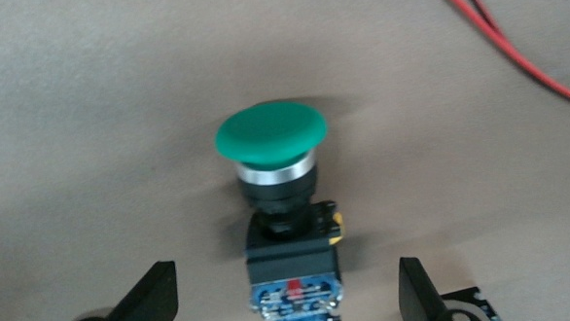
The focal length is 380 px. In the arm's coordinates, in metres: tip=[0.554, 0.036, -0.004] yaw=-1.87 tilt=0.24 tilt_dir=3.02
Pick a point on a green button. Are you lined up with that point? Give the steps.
Green button: at (267, 135)
Going straight down, the gripper lands at: (290, 267)
Offset right in the picture ≈ -0.004 m
Offset up in the picture ≈ 0.069 m
Picture right, in the arm's axes = (cos(yaw), sin(yaw)) = (cos(-1.87), sin(-1.87)) = (-0.295, -0.956)
Picture up, in the arm's axes = (-sin(yaw), cos(yaw)) = (0.956, -0.295)
Move = offset right × picture right + offset up × picture up = -0.004 × (-0.295, -0.956) + 0.069 × (0.956, -0.295) = (0.067, -0.017) m
Goal = tip + move = (0.554, 0.036) + (0.067, -0.017) = (0.621, 0.019) m
Distance to move = √(0.067² + (-0.017)²) = 0.069 m
Lined up (within 0.02 m)? 0.069 ≥ 0.02, so no
